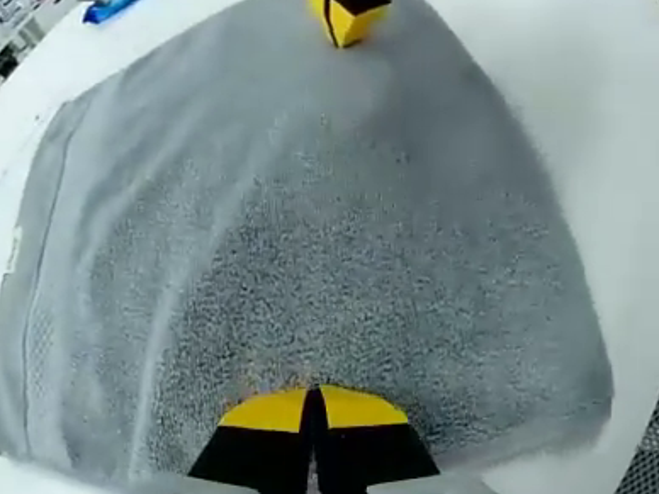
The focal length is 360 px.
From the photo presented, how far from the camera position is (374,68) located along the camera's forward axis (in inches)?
6.82

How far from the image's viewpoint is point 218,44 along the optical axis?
233 mm

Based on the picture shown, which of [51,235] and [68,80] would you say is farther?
[68,80]

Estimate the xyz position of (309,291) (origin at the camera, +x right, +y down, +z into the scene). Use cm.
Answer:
(-0.7, 1.7, 13.4)

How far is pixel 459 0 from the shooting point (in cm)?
20.1

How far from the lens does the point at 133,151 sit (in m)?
0.200

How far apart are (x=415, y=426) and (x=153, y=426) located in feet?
0.342

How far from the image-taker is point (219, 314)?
137 mm

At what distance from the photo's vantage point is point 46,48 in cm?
50.6

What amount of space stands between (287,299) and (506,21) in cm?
22.1

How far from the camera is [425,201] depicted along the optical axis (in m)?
0.137

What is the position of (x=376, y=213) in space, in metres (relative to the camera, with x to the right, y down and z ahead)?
(0.018, -0.013, 0.140)

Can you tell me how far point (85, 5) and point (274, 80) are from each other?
32.25 inches

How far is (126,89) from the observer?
0.244m

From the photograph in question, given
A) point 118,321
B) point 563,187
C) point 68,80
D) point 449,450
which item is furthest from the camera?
point 68,80

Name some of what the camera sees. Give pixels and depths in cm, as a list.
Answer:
- white worktop (561, 0): 18.3 cm
- grey terry towel (306, 221): 14.5 cm

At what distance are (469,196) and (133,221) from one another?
16.7 cm

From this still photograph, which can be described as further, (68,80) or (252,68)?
(68,80)
